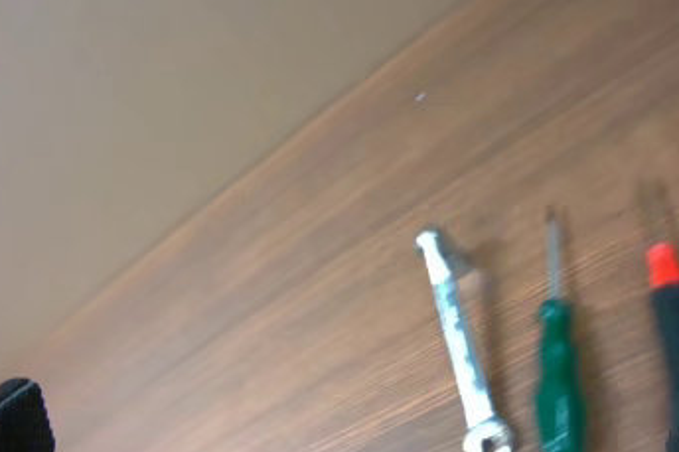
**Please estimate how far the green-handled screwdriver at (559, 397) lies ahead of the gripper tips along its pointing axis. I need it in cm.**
12.1

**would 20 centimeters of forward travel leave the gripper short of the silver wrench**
nope

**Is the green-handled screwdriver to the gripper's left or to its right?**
right

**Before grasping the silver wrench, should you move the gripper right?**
yep

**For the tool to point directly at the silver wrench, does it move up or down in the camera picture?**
down

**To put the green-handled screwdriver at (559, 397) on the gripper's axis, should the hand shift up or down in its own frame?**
down

